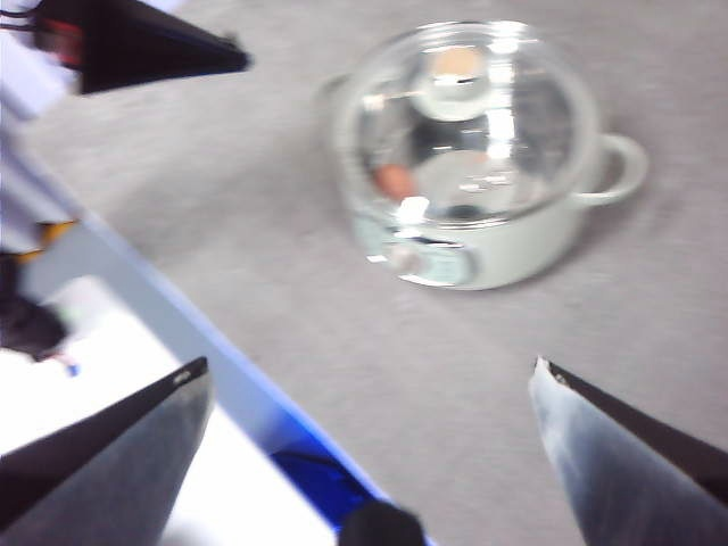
From the viewpoint of this photo, the egg located at <395, 180> is 543 mm away.
From where the picture was taken, pixel <133, 493> is about 94 mm away.
Of pixel <363, 362> and pixel <614, 32>, the camera is closer to pixel <363, 362>.
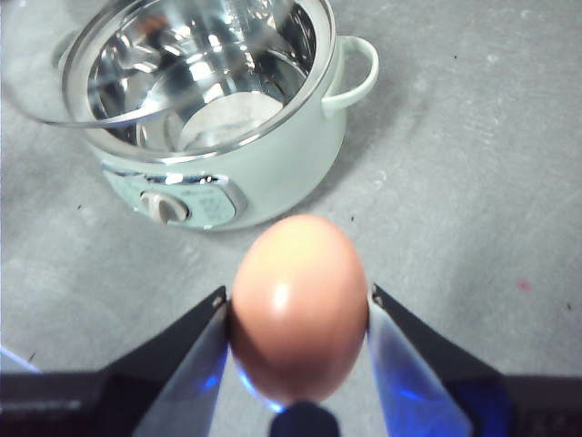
From the viewpoint of this photo, the egg located at <298, 306> is 106 mm away.
From where the picture was taken, pixel <416, 422> is about 91 mm away.
Of pixel <465, 361> and pixel <214, 299>, the camera is closer to pixel <465, 361>.
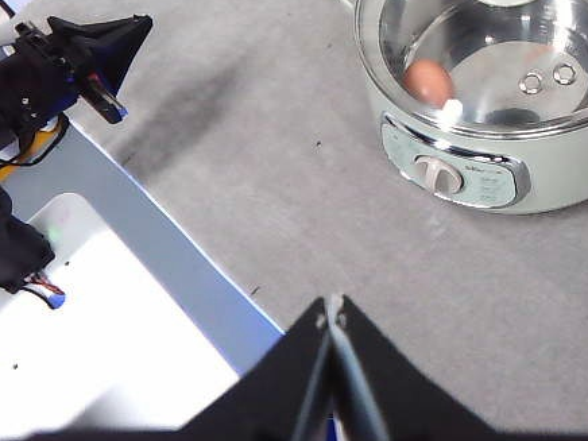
From the viewpoint of this photo, pixel <213, 163> is 627 mm away.
From where the picture was taken, the egg located at <429, 78> is about 517 mm away.
Of pixel <403, 12> and pixel <290, 356>, the camera is closer to pixel <290, 356>.
